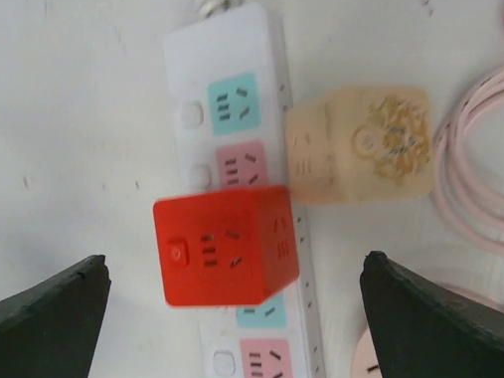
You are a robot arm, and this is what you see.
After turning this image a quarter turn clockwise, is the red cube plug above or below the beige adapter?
above
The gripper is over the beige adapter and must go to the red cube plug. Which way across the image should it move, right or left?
left
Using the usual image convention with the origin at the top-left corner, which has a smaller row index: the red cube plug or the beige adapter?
the beige adapter
